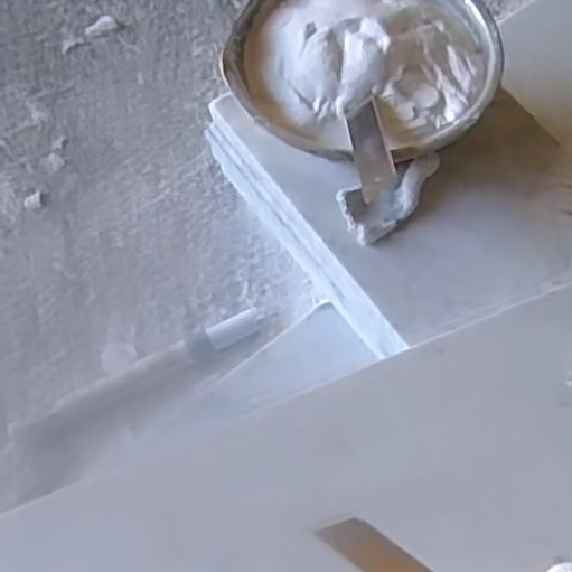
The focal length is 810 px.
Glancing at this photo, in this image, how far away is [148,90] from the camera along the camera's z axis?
0.586 metres

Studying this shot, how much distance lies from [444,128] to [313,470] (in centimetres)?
17.9

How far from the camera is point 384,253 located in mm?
429

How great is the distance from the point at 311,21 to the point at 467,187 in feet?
0.414

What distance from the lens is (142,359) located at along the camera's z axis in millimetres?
489

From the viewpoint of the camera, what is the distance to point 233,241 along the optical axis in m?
0.533

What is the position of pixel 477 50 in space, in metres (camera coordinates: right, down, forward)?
(0.107, -0.132, 0.432)

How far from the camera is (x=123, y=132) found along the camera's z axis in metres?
0.573

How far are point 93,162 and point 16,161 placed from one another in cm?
5.0

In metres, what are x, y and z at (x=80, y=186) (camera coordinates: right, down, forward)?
(-0.133, -0.068, 0.558)

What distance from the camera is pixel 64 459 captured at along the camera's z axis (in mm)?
475

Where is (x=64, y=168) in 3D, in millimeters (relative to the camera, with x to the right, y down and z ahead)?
(-145, -81, 565)

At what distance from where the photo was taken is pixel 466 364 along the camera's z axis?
15.23 inches

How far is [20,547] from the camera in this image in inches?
14.46

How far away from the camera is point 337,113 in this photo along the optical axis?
0.413 m
